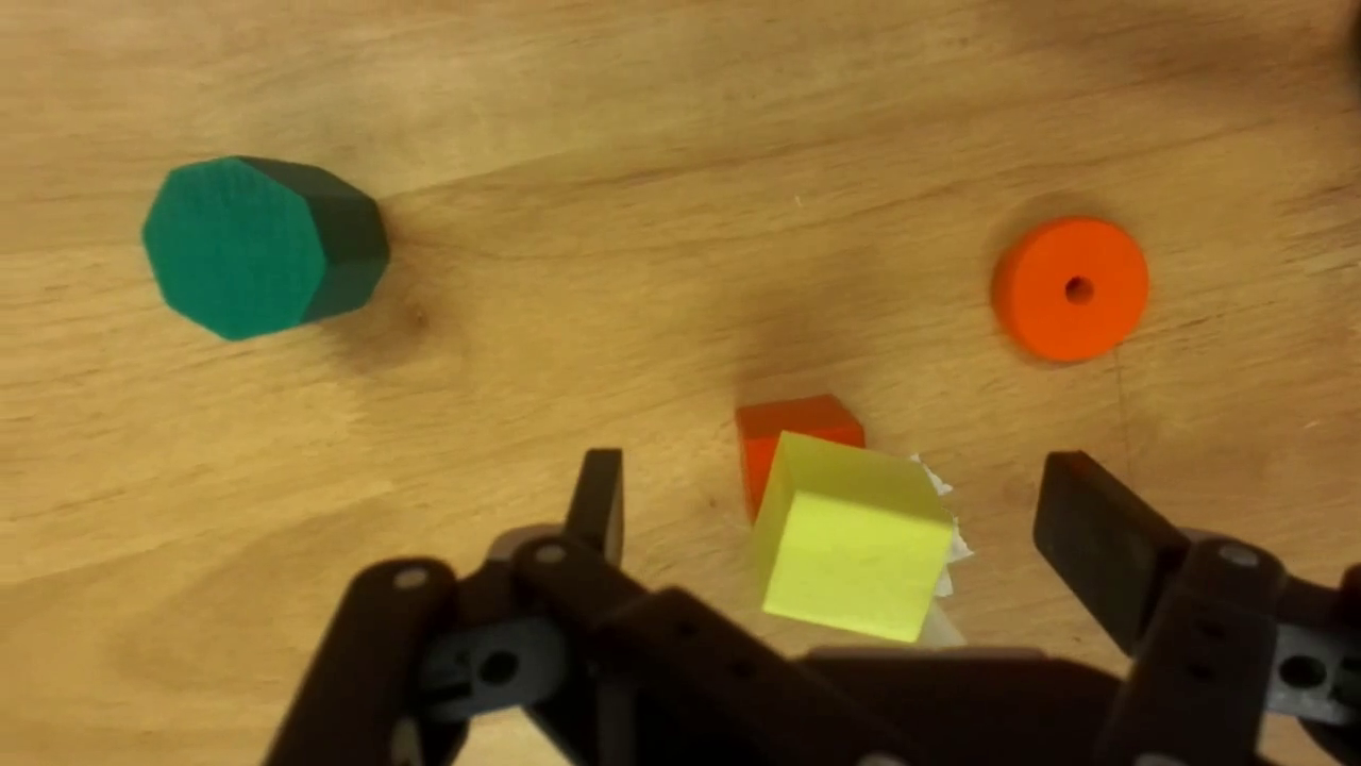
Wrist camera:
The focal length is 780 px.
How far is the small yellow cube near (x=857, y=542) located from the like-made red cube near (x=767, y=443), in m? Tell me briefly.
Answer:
roughly 0.037 metres
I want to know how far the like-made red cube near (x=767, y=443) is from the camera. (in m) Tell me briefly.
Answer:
0.183 metres or so.
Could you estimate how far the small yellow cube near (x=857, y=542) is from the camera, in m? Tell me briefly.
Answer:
It's about 0.153 metres away.
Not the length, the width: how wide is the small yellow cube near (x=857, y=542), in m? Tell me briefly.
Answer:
Around 0.040 metres across.
